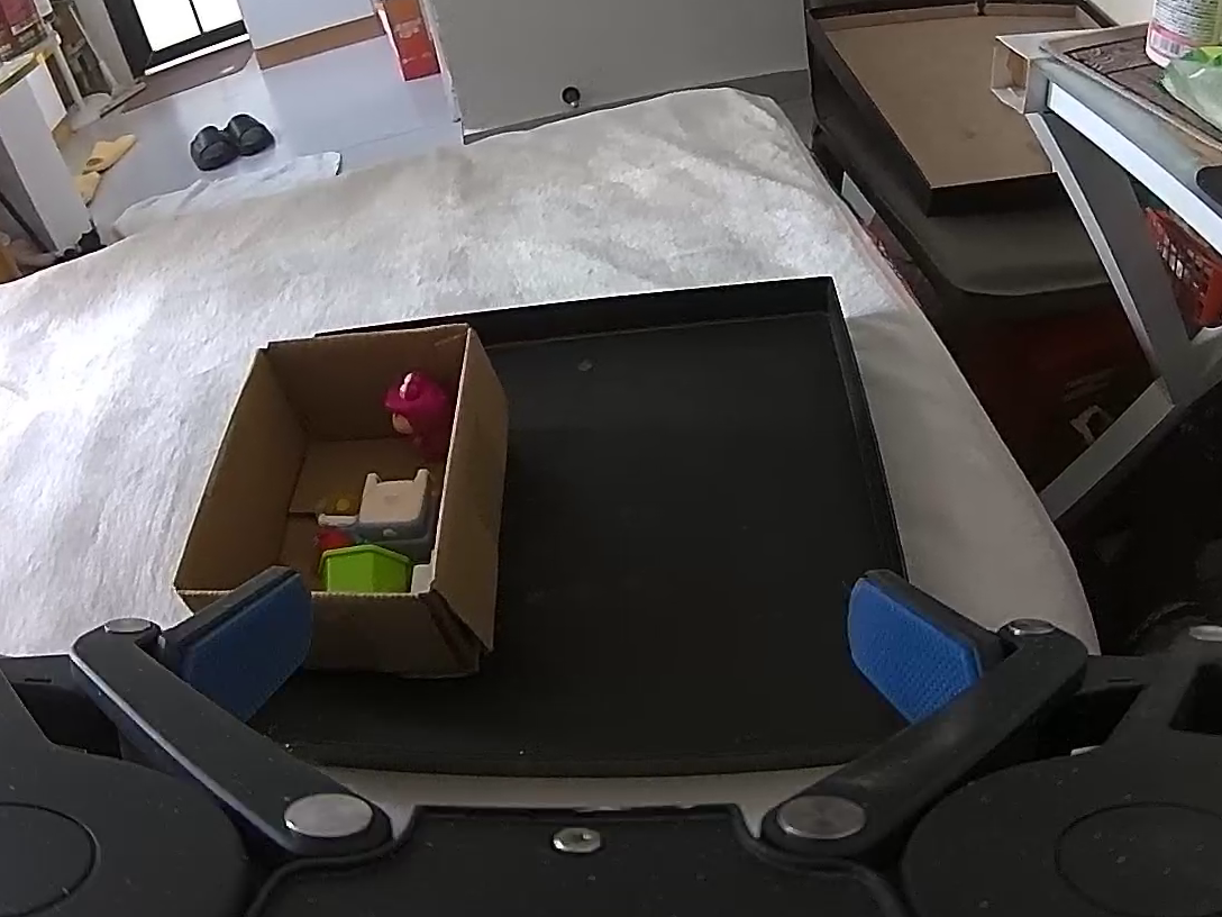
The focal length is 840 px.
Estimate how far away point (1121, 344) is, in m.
0.683
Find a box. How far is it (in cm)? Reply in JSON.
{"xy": [308, 430], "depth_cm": 51.2}
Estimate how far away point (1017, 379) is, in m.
0.685
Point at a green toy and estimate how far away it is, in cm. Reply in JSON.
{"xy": [358, 568], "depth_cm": 39.4}
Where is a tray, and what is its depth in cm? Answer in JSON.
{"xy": [695, 482], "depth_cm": 46.2}
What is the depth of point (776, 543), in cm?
42.4
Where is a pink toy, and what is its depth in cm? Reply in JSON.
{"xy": [420, 406], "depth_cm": 46.4}
